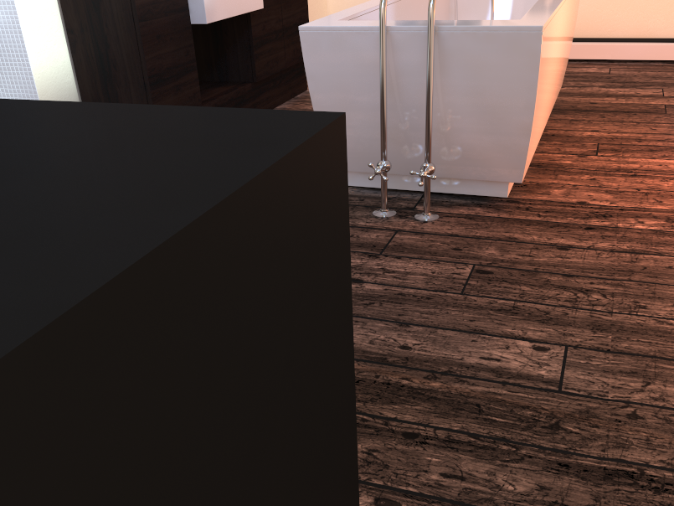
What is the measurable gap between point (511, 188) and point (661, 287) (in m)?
0.84

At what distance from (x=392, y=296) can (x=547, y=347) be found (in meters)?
0.47

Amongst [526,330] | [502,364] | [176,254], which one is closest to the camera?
[176,254]

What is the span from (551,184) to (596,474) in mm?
1716

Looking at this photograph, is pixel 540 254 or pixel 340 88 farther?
pixel 340 88

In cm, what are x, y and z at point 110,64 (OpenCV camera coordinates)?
(-96, -80, 314)

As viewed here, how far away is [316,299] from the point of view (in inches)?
33.0

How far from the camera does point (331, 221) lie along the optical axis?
85 centimetres

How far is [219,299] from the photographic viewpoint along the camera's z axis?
0.61 m

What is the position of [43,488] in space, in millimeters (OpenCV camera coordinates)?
(-173, 139, 429)

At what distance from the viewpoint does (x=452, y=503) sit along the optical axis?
54.0 inches

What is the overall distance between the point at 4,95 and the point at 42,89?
7.0 inches

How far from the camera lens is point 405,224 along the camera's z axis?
2.63 metres

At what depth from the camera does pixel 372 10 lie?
301 centimetres

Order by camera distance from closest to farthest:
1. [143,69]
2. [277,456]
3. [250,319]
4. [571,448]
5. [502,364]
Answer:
1. [250,319]
2. [277,456]
3. [571,448]
4. [502,364]
5. [143,69]

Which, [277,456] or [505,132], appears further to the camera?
[505,132]

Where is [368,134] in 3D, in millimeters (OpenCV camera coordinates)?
(116, -435, 2748)

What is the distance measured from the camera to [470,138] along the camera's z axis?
2628mm

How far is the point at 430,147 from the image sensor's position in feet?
8.37

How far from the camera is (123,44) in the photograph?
121 inches

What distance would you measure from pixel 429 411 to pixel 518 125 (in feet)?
4.15

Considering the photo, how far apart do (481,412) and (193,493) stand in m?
1.10

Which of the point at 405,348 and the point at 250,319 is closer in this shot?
the point at 250,319
